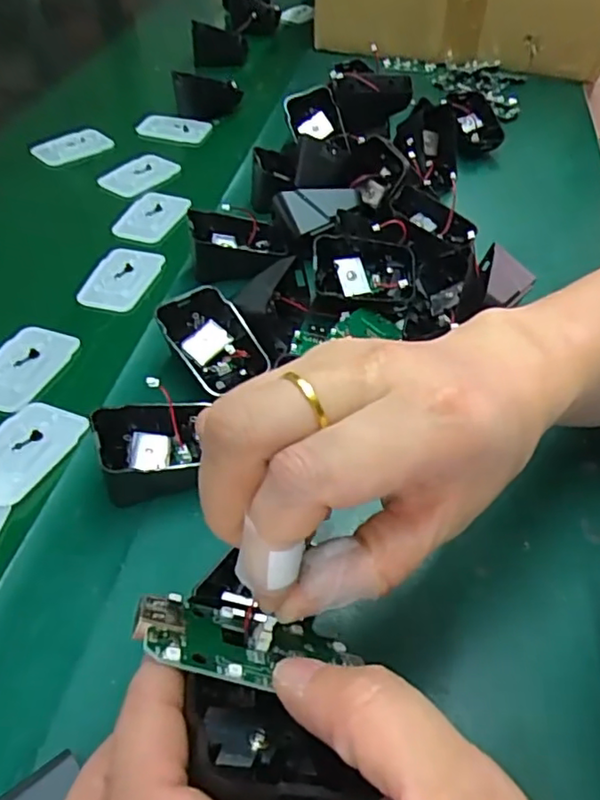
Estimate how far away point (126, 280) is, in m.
0.434
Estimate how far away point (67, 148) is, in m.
0.558
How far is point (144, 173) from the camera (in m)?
0.534
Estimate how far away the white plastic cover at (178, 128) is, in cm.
59.7
